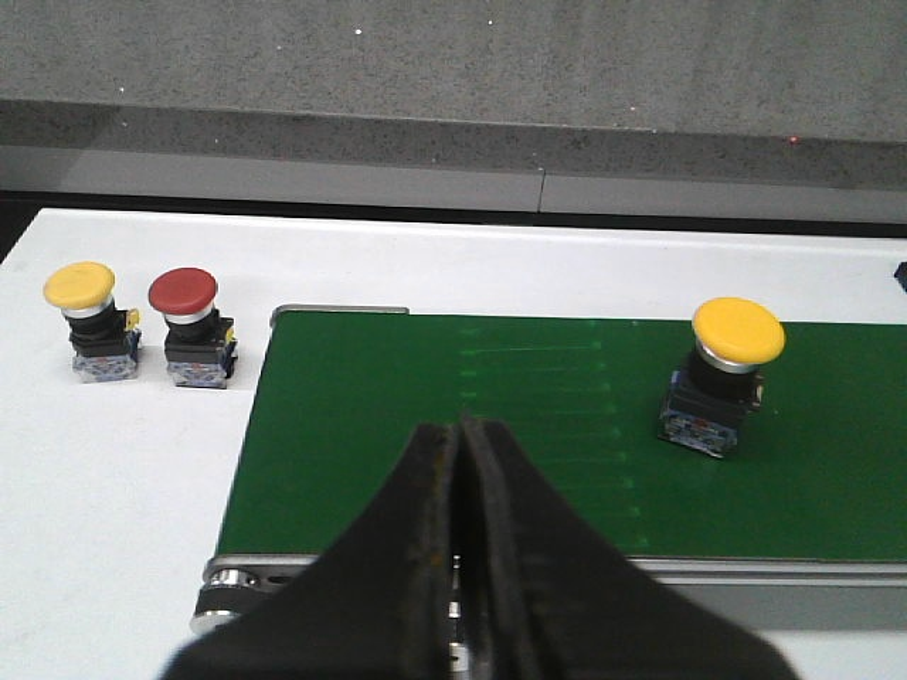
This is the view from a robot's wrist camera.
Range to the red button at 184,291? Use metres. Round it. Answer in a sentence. From the viewpoint of this photo, the red button at 184,291 is 0.41 m away.
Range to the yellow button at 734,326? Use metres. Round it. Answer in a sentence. From the viewpoint of this photo, the yellow button at 734,326 is 0.32 m away.
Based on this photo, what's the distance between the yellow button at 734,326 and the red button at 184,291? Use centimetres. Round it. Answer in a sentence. The yellow button at 734,326 and the red button at 184,291 sit about 30 cm from each other.
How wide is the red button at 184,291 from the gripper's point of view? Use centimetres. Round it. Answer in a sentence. For the red button at 184,291, the width is 4 cm.
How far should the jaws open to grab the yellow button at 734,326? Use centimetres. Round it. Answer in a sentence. The estimated width of the yellow button at 734,326 is 4 cm.
